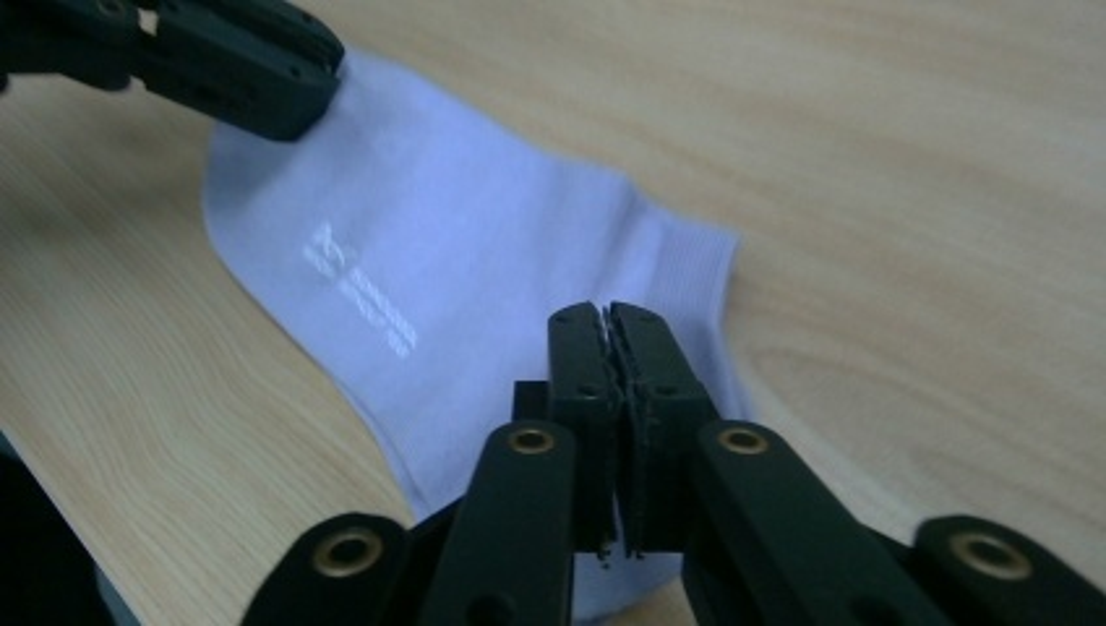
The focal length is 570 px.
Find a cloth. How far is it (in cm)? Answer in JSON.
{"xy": [413, 233], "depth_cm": 15.8}
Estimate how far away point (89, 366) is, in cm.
15.9
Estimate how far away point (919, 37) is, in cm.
16.8
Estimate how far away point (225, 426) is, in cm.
14.5
